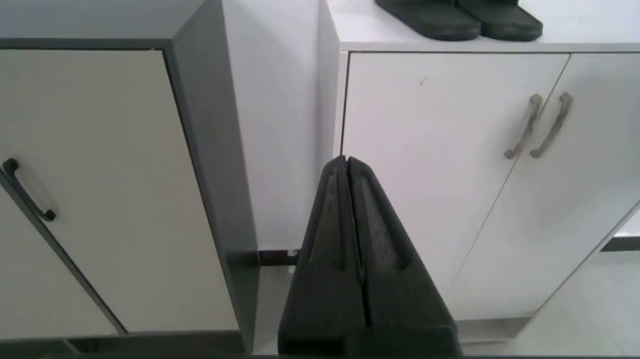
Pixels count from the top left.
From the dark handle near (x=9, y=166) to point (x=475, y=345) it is 725 millimeters.
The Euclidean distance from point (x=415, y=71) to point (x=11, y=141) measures 342 millimeters.
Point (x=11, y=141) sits 289 millimeters from the camera.
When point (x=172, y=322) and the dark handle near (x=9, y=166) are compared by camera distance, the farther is point (x=172, y=322).
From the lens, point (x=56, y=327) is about 505 millimeters away.
